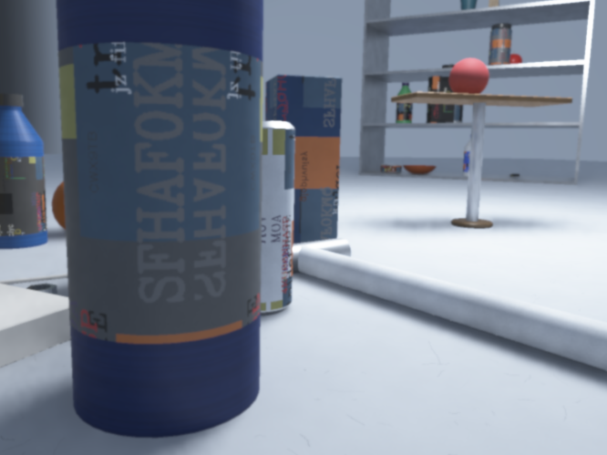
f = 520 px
The photo places the bottle at <11, 179> at a depth of 55.4cm.
The photo places the ball at <468, 77> at a depth of 75.8cm.
The vector from the ball at <468, 77> to the hammer at <472, 306> has a length of 51.4cm.
Looking through the camera, the spot at pixel <227, 142> is about 20.7cm away.
In this image, the spot at pixel <491, 207> is behind the spot at pixel <286, 340> by roughly 74.0cm.
